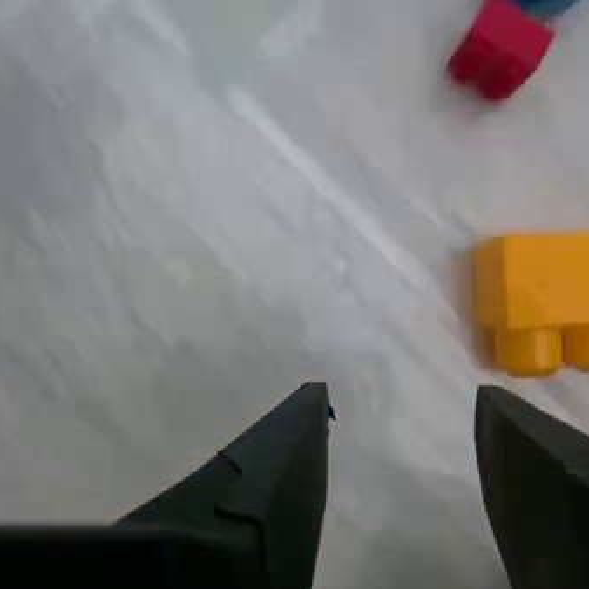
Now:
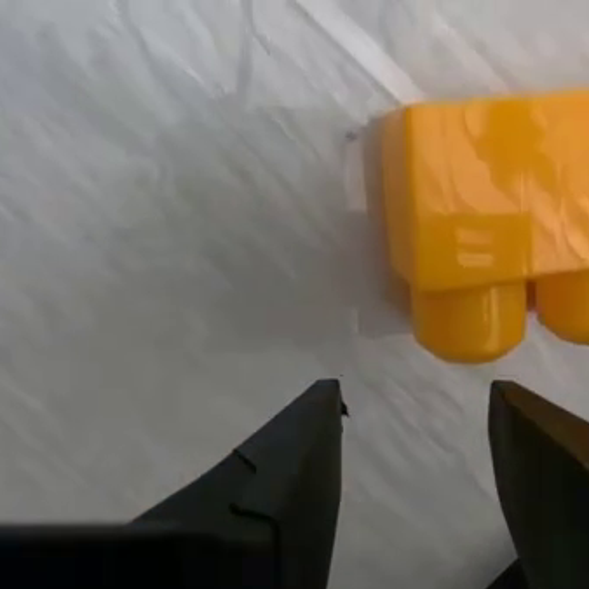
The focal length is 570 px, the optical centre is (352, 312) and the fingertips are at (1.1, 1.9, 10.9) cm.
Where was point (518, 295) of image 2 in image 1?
[557, 336]
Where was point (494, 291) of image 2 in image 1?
[543, 333]
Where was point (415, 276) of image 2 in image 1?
[505, 319]
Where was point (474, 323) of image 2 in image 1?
[534, 351]
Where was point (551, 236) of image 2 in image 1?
[572, 303]
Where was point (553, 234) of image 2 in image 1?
[572, 302]
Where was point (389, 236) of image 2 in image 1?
[480, 306]
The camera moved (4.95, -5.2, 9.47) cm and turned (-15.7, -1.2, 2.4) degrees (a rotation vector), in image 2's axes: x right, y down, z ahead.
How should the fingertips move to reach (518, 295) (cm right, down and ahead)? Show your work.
In image 1: (557, 336)
Lens distortion: small
Corrected for the turn = (557, 336) rotated by (15.7, 1.2, -2.4) degrees = (574, 168)
Shift in y = 168 - 295 = -127 px
Pixels from centre = 168 - 312 = -144 px
Depth = (focal length * move down - pixels from centre * move ahead) / shift = (570 * (-5.2) - (-144) * 9.47) / (-127) = (-2964 - (-1363.68)) / (-127) = -1600.32 / (-127) = 12.6 cm
Right of the camera = (x - centre x) * depth / focal length = (518 - 352) * 12.6 / 570 = 3.7 cm
Down from the camera = (y - centre y) * depth / focal length = (295 - 312) * 12.6 / 570 = -0.4 cm
From the fingertips = (right, down, depth) - fingertips = (3.7, -0.4, 12.6) - (1.1, 1.9, 10.9) = (2.6, -2.3, 1.7) cm
Is that point where the fingertips would close? no
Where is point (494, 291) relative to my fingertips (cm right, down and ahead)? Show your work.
In image 1: (543, 333)
Lens distortion: small
Corrected for the turn = (543, 333) rotated by (15.7, 1.2, -2.4) degrees = (560, 165)
Shift in y = 165 - 291 = -126 px
Pixels from centre = 165 - 312 = -147 px
Depth = (focal length * move down - pixels from centre * move ahead) / shift = (570 * (-5.2) - (-147) * 9.47) / (-126) = (-2964 - (-1392.09)) / (-126) = -1571.91 / (-126) = 12.5 cm
Right of the camera = (x - centre x) * depth / focal length = (494 - 352) * 12.5 / 570 = 3.1 cm
Down from the camera = (y - centre y) * depth / focal length = (291 - 312) * 12.5 / 570 = -0.5 cm
From the fingertips = (right, down, depth) - fingertips = (3.1, -0.5, 12.5) - (1.1, 1.9, 10.9) = (2.0, -2.4, 1.6) cm
Is that point where the fingertips would close? no
